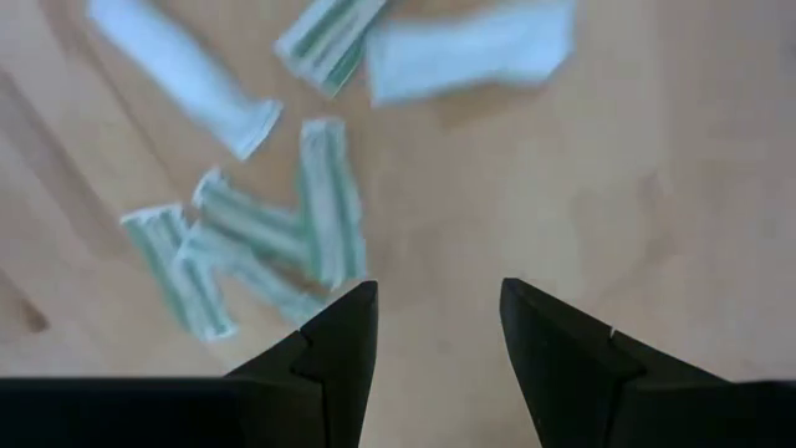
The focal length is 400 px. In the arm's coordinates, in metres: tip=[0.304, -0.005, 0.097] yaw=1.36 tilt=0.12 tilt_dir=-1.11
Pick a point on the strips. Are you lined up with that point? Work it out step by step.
Strips: at (255, 243)
Spot straight below the gripper: (439, 180)
Offset right in the picture ≈ -0.099 m
Offset up in the picture ≈ -0.038 m
Picture right, in the arm's axes = (cos(yaw), sin(yaw)) = (cos(1.36), sin(1.36)) = (0.209, 0.978)
Picture up, in the arm's axes = (-sin(yaw), cos(yaw)) = (-0.978, 0.209)
Move = offset right · picture right + offset up · picture up = -0.099 · (0.209, 0.978) + (-0.038) · (-0.978, 0.209) = (0.016, -0.105) m
New position = tip + move = (0.304, -0.005) + (0.016, -0.105) = (0.320, -0.110) m
Distance to move = √(0.016² + (-0.105)²) = 0.106 m
Lined up (within 0.02 m)? 0.106 ≥ 0.02, so no
